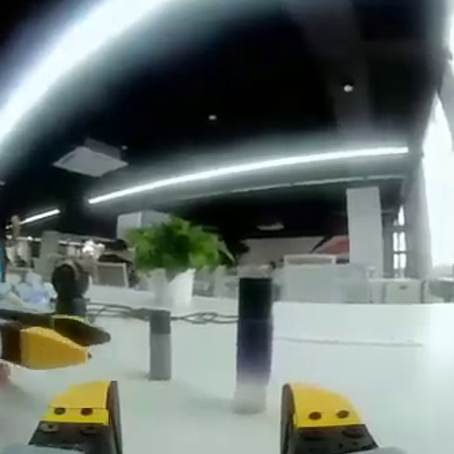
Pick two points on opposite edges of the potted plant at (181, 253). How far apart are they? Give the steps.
True size ≈ 27.1 cm
Opposite edges: (147, 274), (215, 234)
Size in the image = √((215 - 147)² + (274 - 234)²) = 79 px
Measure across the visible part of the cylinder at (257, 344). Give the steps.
True size ≈ 2.9 cm
Opposite edges: (238, 344), (272, 345)
Size in the image = √((272 - 238)² + (345 - 344)²) = 34 px
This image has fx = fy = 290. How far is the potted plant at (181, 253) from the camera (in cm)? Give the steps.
Depth = focal length · true size / size in the image = 290 · 27.1 / 79 = 99.5 cm
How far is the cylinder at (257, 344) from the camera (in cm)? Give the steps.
Depth = focal length · true size / size in the image = 290 · 2.9 / 34 = 24.7 cm
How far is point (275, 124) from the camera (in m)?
3.126
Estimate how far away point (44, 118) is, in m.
2.759
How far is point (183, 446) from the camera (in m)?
0.168
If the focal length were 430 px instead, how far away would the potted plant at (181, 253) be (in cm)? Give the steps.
Depth = focal length · true size / size in the image = 430 · 27.1 / 79 = 147.5 cm
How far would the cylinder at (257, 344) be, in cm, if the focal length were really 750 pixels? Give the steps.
Depth = focal length · true size / size in the image = 750 · 2.9 / 34 = 64.0 cm
